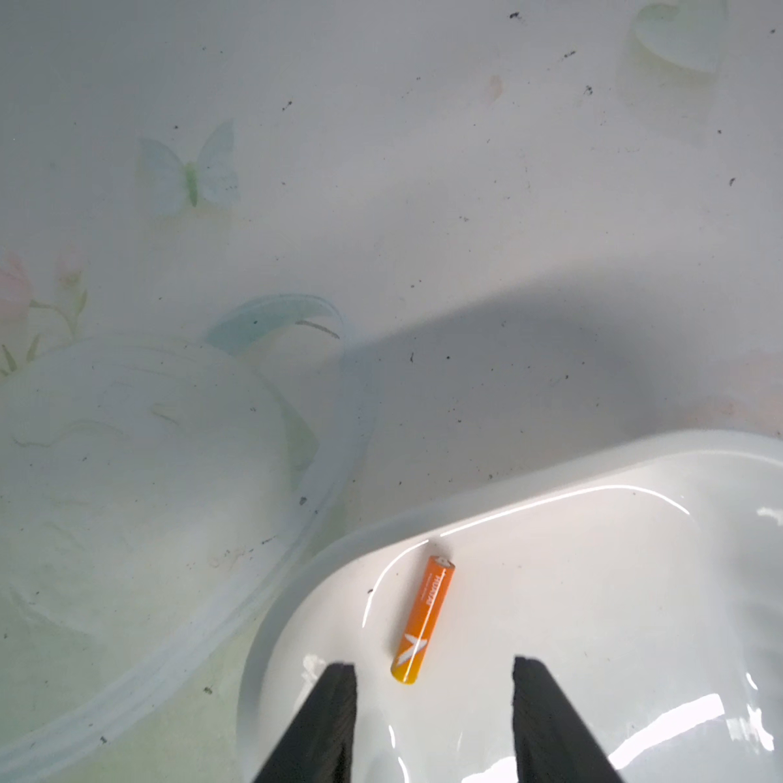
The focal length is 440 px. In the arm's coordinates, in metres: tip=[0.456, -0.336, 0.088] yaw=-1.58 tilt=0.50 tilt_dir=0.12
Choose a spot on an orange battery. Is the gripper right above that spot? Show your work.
Orange battery: at (423, 615)
Where the gripper would land: (449, 563)
Error right in the picture ≈ -0.009 m
Error up in the picture ≈ -0.018 m
Picture right, in the arm's axes = (cos(yaw), sin(yaw)) = (cos(-1.58), sin(-1.58)) = (-0.009, -1.000)
Picture up, in the arm's axes = (-sin(yaw), cos(yaw)) = (1.000, -0.009)
Move = error right · picture right + error up · picture up = -0.009 · (-0.009, -1.000) + (-0.018) · (1.000, -0.009) = (-0.018, 0.009) m
Target = tip + move = (0.456, -0.336) + (-0.018, 0.009) = (0.438, -0.327) m
Length of the move = √((-0.018)² + 0.009²) = 0.02012 m
Lined up (within 0.02 m)? 0.02012 ≥ 0.02, so no
